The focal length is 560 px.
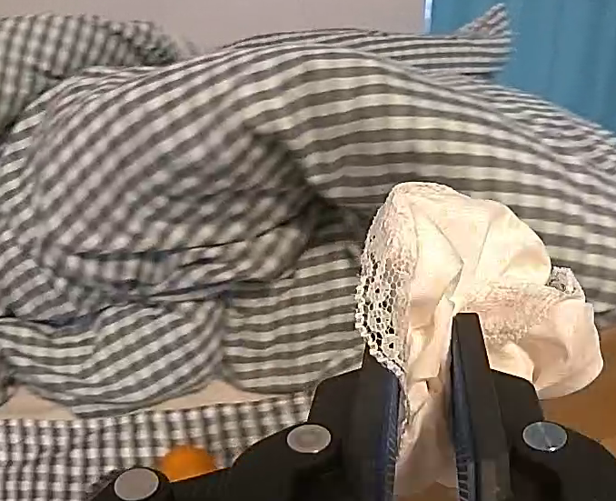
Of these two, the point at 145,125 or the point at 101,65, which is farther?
the point at 101,65

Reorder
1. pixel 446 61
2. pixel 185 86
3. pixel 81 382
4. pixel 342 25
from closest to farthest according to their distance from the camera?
pixel 185 86 → pixel 81 382 → pixel 446 61 → pixel 342 25

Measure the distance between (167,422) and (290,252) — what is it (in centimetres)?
21.9

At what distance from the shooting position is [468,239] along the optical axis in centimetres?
12.2

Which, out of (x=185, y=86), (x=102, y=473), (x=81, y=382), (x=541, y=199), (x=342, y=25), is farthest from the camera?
(x=342, y=25)

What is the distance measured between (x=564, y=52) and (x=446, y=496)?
156.3 centimetres

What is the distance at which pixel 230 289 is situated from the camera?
0.571 meters

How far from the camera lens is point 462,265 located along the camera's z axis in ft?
0.390

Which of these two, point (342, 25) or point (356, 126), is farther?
point (342, 25)

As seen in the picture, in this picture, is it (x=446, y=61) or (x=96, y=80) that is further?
(x=446, y=61)

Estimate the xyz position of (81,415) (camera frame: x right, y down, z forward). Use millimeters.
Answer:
(-250, 179, 558)

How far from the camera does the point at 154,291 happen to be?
1.739ft

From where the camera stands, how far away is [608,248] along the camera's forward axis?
1.304ft

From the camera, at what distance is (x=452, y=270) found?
118 millimetres

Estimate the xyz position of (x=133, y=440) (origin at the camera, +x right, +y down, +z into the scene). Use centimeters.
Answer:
(-18.2, 19.2, 52.8)

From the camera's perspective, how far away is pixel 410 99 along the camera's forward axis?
0.415m

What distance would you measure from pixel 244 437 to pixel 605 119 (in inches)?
66.98

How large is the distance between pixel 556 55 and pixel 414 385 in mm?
1677

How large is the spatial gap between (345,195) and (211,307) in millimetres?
188

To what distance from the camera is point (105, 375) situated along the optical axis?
553mm

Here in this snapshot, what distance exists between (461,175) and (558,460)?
35.3 centimetres

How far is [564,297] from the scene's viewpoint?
0.388 feet

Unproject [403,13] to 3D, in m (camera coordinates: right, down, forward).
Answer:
(0.225, -0.588, 1.295)
